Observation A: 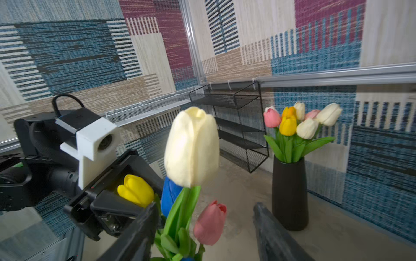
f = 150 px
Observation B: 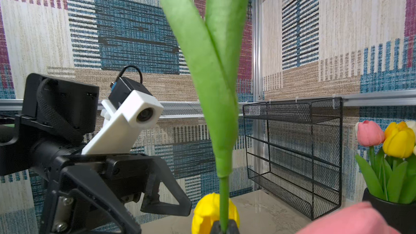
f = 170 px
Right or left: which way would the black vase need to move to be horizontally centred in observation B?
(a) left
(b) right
(a)
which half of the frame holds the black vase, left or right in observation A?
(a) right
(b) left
(a)
